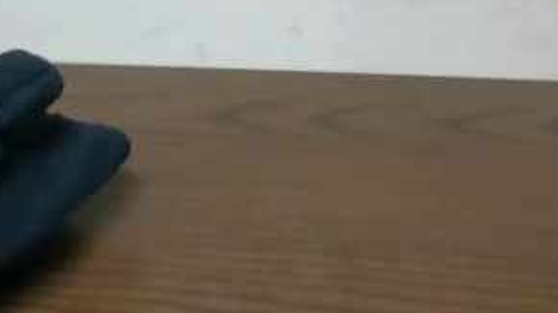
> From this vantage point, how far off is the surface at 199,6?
58.9 centimeters
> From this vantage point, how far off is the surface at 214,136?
50.2 centimeters
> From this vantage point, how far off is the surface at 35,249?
37.8 centimeters
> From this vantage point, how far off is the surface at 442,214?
41.9 centimeters
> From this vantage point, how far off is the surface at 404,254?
38.2 centimeters
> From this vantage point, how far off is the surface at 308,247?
38.6 centimeters
